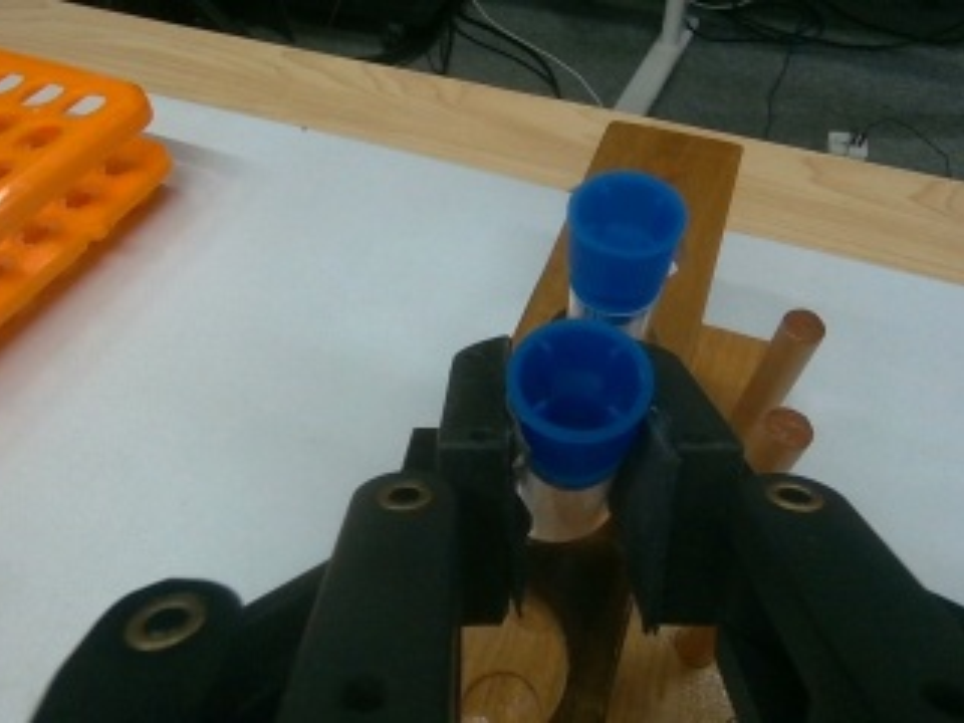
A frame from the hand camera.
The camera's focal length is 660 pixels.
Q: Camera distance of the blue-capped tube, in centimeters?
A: The depth is 8.6 cm.
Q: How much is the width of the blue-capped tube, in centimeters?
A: Close to 1.5 cm.
